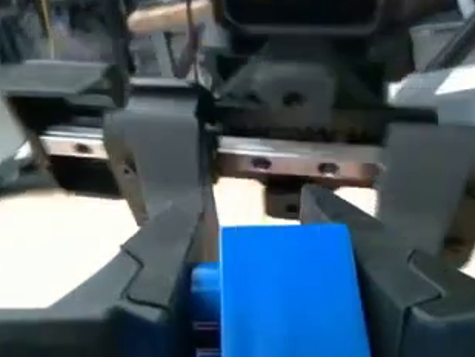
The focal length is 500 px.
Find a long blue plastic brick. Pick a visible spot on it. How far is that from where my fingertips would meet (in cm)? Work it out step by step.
Where the fingertips would meet: pixel (249, 211), depth ≈ 11.0 cm
Long blue plastic brick: pixel (286, 305), depth ≈ 6.7 cm
Forward = object depth − fingertip depth = 6.7 − 11.0 = -4.3 cm
Right of the fingertips ≈ 0.1 cm
Down from the fingertips ≈ 0.6 cm
Distance = √(forward² + right² + down²) = √((-4.3)² + 0.1² + 0.6²) = 4.3 cm
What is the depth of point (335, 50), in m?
0.148
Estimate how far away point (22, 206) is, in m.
0.612
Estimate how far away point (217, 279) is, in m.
0.073
